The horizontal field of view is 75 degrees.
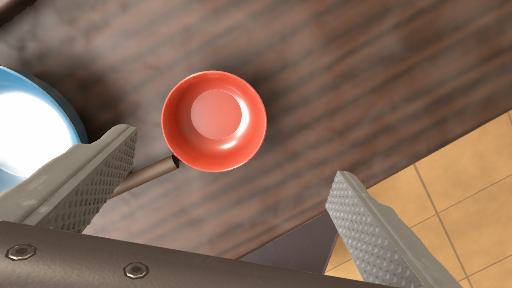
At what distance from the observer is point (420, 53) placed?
12.99 inches

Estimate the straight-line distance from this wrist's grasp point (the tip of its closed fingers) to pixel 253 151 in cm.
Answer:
12.6

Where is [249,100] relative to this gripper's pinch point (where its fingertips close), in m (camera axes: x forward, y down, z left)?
(0.135, -0.056, -0.004)

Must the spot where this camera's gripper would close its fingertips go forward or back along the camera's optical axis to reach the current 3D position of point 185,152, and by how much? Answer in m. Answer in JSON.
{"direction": "forward", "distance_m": 0.131}

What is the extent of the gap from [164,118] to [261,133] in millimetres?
88

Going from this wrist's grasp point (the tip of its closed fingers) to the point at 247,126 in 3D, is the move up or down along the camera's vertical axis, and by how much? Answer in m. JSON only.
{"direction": "up", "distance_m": 0.031}

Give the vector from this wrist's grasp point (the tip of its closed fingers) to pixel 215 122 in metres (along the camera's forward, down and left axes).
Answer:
(0.147, -0.035, 0.030)

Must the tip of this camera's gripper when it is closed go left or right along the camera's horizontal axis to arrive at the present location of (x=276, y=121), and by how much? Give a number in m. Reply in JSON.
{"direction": "right", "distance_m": 0.032}

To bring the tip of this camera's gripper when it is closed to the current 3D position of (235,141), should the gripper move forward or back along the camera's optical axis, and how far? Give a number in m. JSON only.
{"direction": "forward", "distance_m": 0.151}

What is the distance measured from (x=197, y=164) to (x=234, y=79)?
87 millimetres

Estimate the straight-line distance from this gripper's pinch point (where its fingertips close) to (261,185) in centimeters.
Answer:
18.4

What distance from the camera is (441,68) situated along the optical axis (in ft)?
1.104

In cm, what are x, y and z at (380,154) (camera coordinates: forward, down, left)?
(36.3, 1.1, -13.6)

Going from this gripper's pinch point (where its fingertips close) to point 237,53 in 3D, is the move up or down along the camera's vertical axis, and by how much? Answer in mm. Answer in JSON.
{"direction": "up", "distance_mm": 101}

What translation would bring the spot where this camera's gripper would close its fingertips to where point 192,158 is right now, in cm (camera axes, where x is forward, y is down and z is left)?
(13.1, 0.0, 5.0)

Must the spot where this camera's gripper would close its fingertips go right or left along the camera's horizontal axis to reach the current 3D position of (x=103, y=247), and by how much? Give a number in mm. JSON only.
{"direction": "left", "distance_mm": 20}

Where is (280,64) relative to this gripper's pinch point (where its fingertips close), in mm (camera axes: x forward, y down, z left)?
(140, -91, -35)

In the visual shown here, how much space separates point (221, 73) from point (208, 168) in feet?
0.294

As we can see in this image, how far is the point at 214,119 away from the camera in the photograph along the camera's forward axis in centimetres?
33.1

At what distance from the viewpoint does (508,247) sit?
150.2 cm
